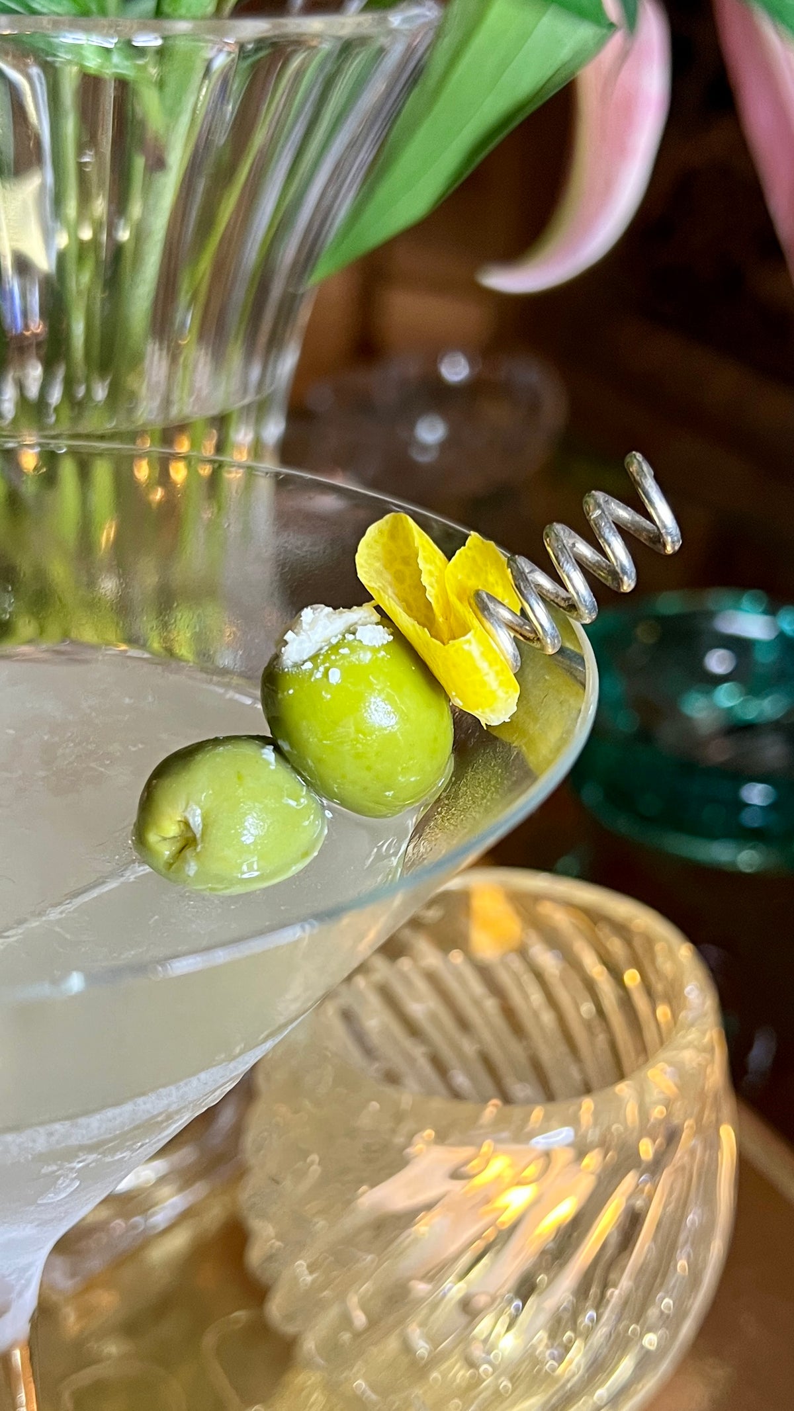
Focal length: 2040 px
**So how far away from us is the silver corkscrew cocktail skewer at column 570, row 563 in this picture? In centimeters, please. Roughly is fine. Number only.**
23

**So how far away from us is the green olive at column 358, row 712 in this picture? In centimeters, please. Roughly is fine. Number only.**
23

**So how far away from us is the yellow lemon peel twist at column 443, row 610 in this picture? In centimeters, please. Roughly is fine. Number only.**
24

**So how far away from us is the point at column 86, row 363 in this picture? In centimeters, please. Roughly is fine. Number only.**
28

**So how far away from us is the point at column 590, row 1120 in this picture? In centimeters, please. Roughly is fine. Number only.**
26

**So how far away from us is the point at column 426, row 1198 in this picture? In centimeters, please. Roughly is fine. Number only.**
26

